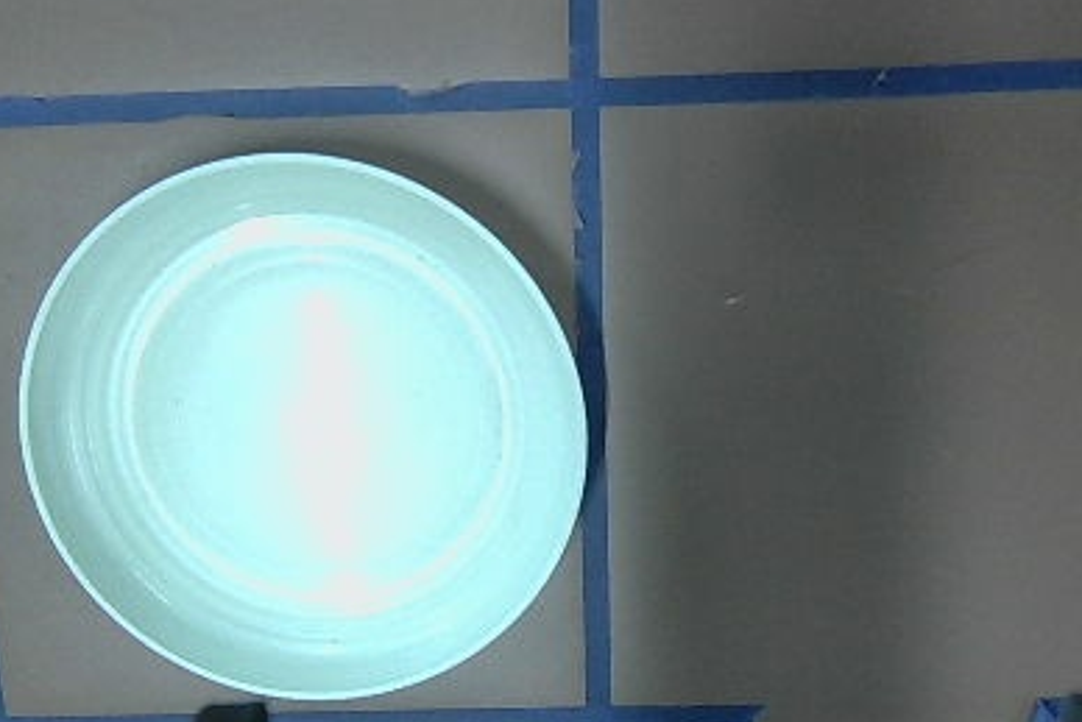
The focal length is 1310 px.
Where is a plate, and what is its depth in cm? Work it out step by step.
Pixel: (302, 402)
Endpoints: (101, 225), (503, 627)
Size in pixels = sqrt((503 - 101)^2 + (627 - 225)^2) = 569 px
True size: about 19.8 cm
Distance = focal length * true size / size in pixels = 1310 * 19.8 / 569 = 45.6 cm
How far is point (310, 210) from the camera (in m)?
0.448
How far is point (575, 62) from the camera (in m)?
0.441
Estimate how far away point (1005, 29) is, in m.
0.434
